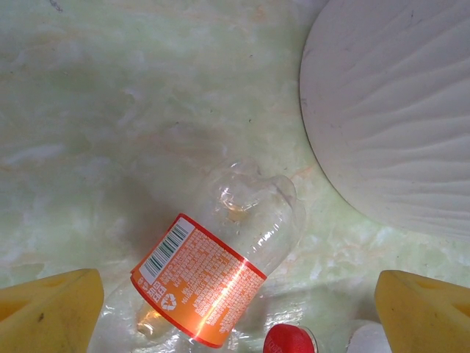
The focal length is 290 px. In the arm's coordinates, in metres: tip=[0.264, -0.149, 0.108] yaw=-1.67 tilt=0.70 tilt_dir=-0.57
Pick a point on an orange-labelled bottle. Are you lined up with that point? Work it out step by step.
Orange-labelled bottle: pixel (202, 283)
Spot straight below the gripper: (208, 249)
Error right in the image ≈ -0.003 m
Error up in the image ≈ -0.014 m
Image right, in the arm's axes = (cos(yaw), sin(yaw)) = (cos(-1.67), sin(-1.67)) = (-0.099, -0.995)
Image up, in the arm's axes = (-sin(yaw), cos(yaw)) = (0.995, -0.099)
Move = error right × image right + error up × image up = -0.003 × (-0.099, -0.995) + (-0.014) × (0.995, -0.099) = (-0.014, 0.004) m
Goal = tip + move = (0.264, -0.149) + (-0.014, 0.004) = (0.250, -0.145) m
Length of the move = √((-0.014)² + 0.004²) = 0.015 m
Lined up (within 0.02 m)? 0.015 < 0.02, so yes
